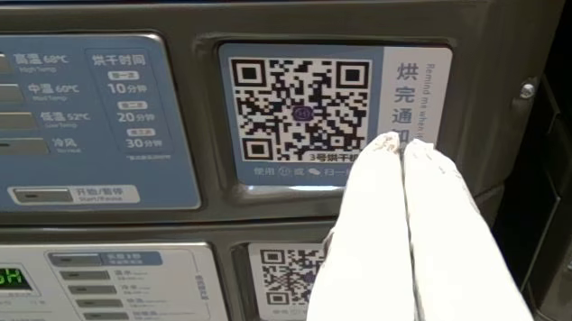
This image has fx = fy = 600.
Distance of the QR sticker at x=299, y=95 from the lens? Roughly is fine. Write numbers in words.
ten inches
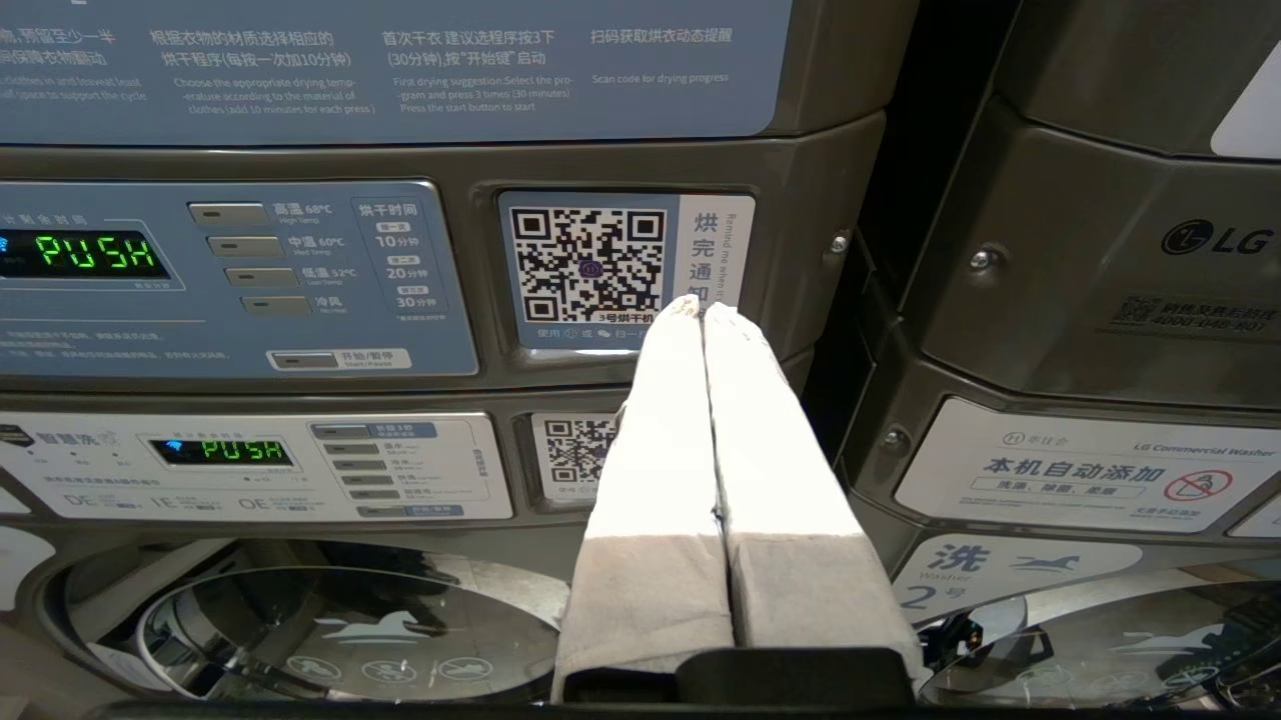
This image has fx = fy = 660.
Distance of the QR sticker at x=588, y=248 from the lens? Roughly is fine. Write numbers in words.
ten inches
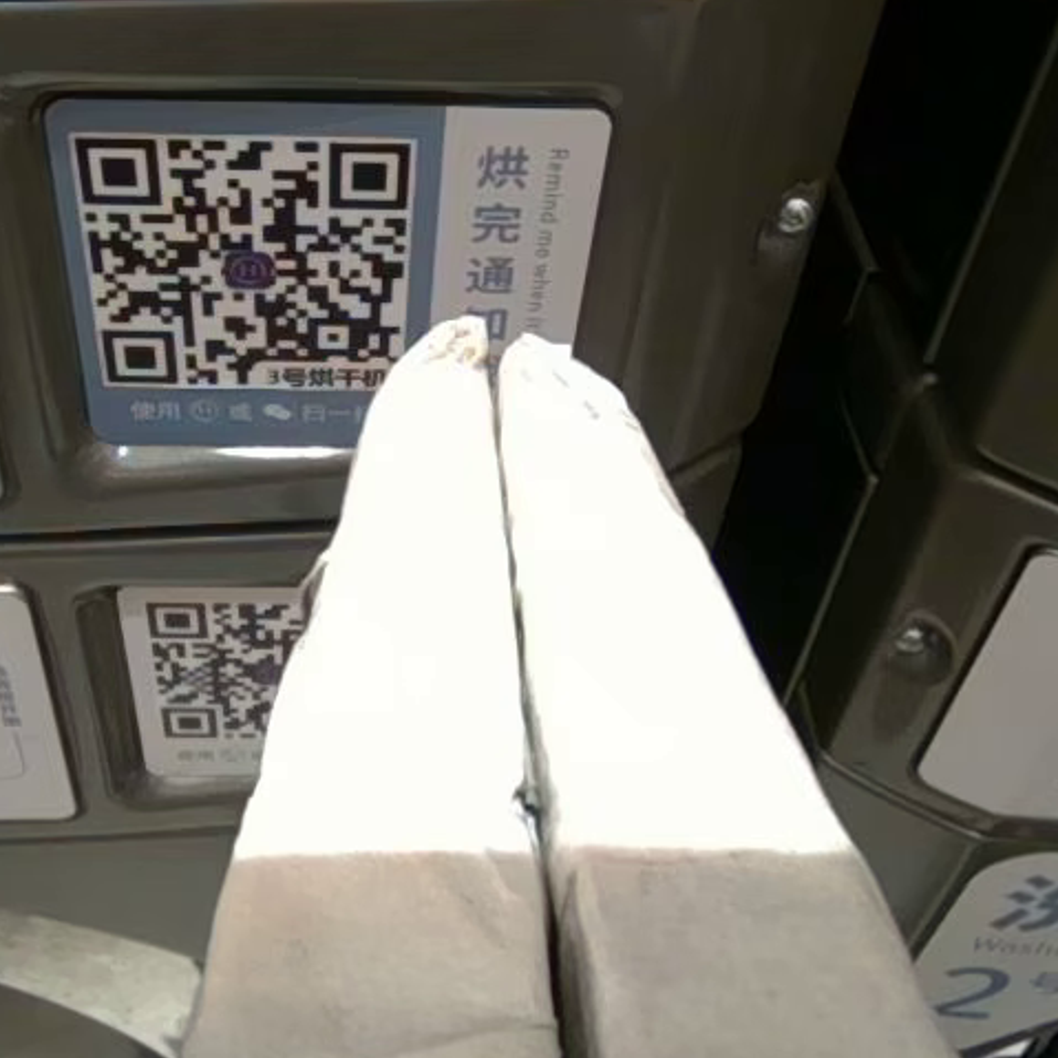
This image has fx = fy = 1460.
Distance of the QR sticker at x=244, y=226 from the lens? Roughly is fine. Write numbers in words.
ten inches
